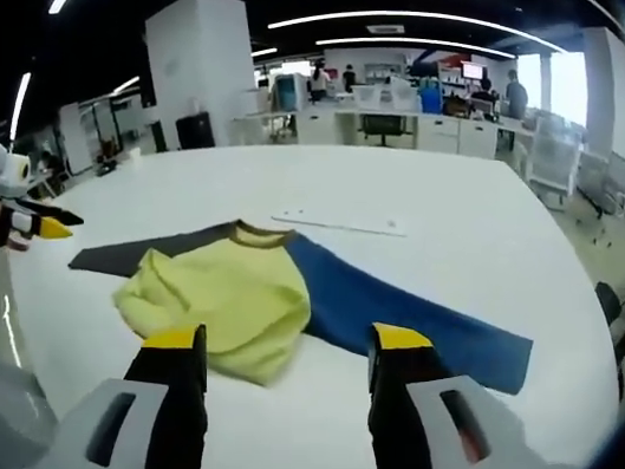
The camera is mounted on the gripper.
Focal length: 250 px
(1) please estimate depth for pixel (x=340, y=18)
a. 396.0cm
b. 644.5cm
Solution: a.
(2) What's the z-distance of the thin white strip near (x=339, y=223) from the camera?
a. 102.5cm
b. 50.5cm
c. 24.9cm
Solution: b.
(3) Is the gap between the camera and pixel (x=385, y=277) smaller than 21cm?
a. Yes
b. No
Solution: b.
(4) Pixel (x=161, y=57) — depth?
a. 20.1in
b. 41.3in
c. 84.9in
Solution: c.
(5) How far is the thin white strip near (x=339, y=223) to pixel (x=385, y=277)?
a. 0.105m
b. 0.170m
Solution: b.
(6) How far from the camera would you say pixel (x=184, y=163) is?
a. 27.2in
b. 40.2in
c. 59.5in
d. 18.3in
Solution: b.
